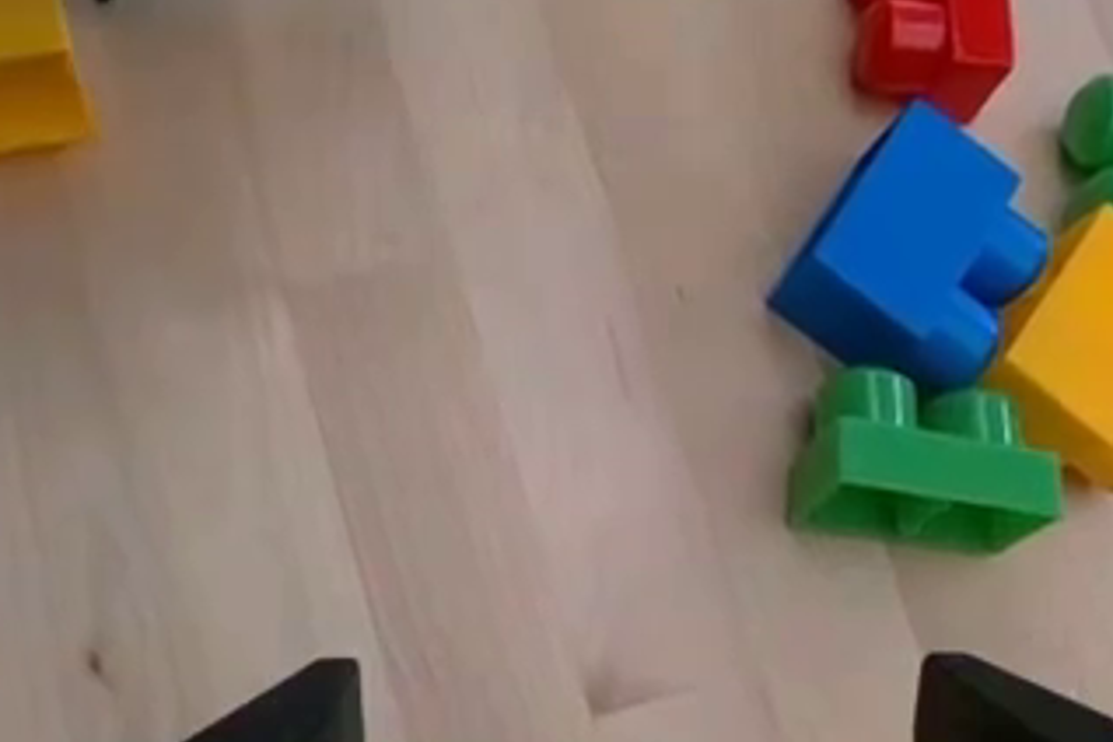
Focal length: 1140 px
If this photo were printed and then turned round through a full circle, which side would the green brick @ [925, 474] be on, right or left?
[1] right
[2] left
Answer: 1
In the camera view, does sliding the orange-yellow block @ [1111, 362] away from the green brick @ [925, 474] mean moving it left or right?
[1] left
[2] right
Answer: 2
